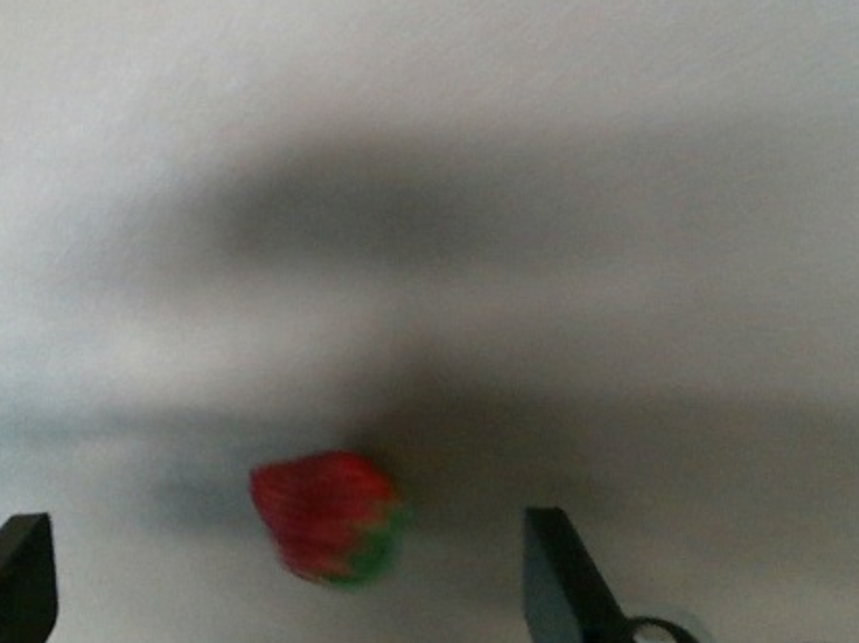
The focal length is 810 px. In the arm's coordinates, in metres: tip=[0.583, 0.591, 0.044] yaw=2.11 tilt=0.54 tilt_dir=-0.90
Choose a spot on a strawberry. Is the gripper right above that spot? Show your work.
Strawberry: pixel (330, 515)
Going straight down, the gripper lands at: (393, 439)
Offset right in the picture ≈ -0.010 m
Offset up in the picture ≈ -0.016 m
Picture right, in the arm's axes = (cos(yaw), sin(yaw)) = (cos(2.11), sin(2.11)) = (-0.513, 0.858)
Picture up, in the arm's axes = (-sin(yaw), cos(yaw)) = (-0.858, -0.513)
Move = offset right × picture right + offset up × picture up = -0.010 × (-0.513, 0.858) + (-0.016) × (-0.858, -0.513) = (0.019, 0.000) m
New position = tip + move = (0.583, 0.591) + (0.019, 0.000) = (0.602, 0.591) m
Distance to move = √(0.019² + 0.000²) = 0.019 m
Lined up (within 0.02 m)? 0.019 < 0.02, so yes
